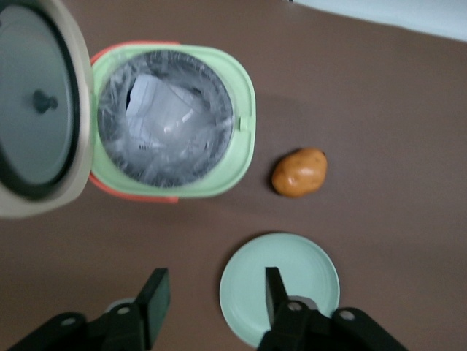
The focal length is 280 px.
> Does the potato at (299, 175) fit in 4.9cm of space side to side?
No
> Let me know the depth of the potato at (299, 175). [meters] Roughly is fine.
0.42m
